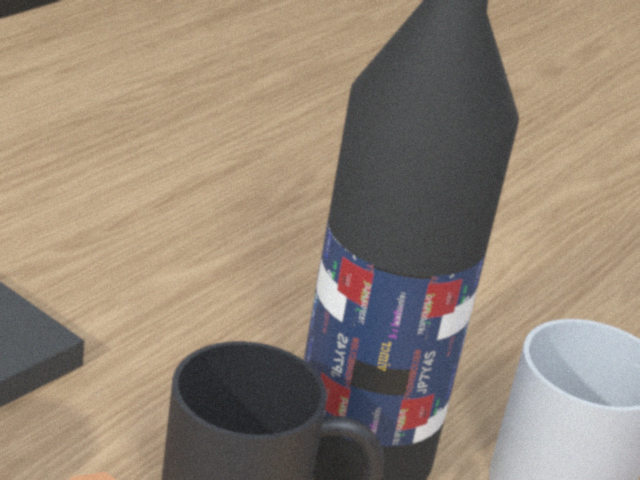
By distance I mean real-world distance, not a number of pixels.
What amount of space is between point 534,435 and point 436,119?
0.671 feet

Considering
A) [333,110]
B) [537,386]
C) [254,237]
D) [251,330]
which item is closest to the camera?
[537,386]

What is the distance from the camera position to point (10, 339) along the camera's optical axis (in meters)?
0.80

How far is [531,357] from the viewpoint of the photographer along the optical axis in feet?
2.54

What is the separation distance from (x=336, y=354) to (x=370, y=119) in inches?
5.55

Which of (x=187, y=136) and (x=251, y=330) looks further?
(x=187, y=136)

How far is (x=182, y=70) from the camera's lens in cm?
121.4

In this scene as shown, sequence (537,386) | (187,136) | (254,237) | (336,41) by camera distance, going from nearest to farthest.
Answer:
(537,386)
(254,237)
(187,136)
(336,41)

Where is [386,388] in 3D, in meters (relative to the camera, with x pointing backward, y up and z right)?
(-0.717, -0.081, 0.036)

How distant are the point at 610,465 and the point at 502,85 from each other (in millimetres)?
227

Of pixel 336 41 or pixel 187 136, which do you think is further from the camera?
pixel 336 41

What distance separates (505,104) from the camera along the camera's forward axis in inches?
25.81

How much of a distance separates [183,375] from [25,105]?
1.648 ft

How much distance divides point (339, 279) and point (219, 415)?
0.331 ft

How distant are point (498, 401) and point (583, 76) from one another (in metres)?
0.58

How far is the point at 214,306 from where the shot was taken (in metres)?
0.90

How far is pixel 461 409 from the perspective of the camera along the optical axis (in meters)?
0.84

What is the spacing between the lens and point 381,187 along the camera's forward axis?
65.9 centimetres

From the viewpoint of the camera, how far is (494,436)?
0.82 metres

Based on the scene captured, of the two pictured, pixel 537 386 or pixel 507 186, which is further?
pixel 507 186

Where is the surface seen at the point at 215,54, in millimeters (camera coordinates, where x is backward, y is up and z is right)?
(-1255, 177, -100)

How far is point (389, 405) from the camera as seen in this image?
0.72 m

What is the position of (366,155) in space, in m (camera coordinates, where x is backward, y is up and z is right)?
(-0.659, 0.042, 0.023)
